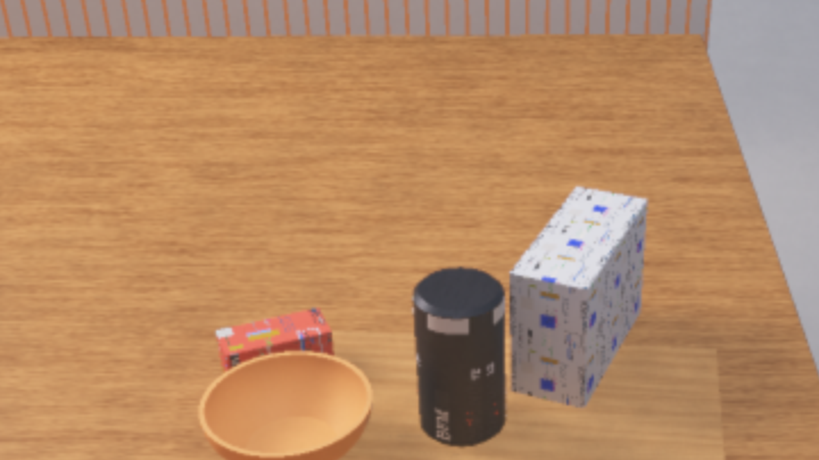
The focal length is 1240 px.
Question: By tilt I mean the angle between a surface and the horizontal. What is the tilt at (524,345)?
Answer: Around 90 degrees.

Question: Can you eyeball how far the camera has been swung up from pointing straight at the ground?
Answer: Around 61 degrees.

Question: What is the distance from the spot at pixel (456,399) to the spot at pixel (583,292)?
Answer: Around 121 mm.

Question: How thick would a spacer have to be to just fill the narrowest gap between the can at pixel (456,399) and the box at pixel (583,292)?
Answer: Around 20 mm.

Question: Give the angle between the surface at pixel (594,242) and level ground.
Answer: Around 0 degrees.

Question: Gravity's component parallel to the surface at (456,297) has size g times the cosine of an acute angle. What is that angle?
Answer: Around 90 degrees.

